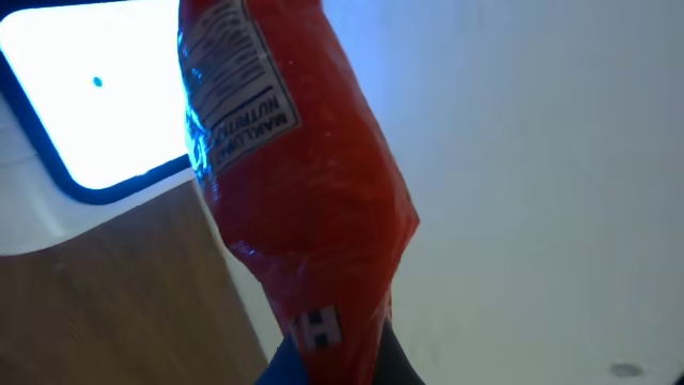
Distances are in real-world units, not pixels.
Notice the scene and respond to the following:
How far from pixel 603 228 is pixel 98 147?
267 millimetres

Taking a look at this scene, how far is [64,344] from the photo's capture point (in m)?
0.20

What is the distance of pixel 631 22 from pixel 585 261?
144mm

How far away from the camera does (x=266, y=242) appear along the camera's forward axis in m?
0.07

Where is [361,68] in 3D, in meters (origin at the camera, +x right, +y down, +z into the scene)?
(0.013, -0.070, 0.199)

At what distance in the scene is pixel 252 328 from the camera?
40.3 centimetres

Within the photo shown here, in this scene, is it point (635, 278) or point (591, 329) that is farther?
point (591, 329)

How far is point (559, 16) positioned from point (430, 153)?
94 mm

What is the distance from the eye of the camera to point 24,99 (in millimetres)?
111

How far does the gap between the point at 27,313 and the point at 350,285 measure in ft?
0.66

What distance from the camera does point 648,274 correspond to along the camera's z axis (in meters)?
0.21

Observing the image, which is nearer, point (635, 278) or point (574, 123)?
point (574, 123)

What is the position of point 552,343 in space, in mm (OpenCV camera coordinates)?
(174, 125, 281)

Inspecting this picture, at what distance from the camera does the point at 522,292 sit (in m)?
0.26

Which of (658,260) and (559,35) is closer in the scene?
(559,35)

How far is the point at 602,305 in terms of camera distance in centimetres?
23.8

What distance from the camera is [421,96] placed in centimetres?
19.9

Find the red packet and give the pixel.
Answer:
[288,193]
